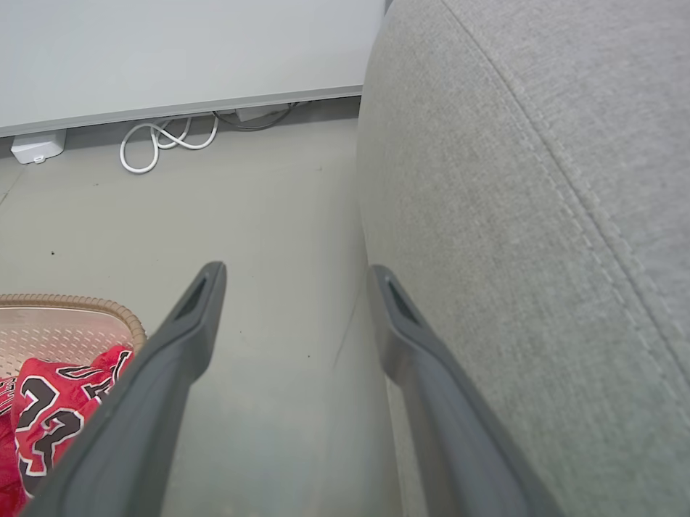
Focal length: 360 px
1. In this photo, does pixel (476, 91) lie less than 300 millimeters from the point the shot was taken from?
yep
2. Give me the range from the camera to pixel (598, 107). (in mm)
The camera is 143 millimeters from pixel (598, 107).
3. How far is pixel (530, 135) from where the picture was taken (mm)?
Its depth is about 152 millimeters.
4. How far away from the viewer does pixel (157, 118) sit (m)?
Looks like 0.690 meters.
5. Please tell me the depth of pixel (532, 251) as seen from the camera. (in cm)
Approximately 13.5 centimeters.
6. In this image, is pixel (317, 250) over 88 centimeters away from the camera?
nope
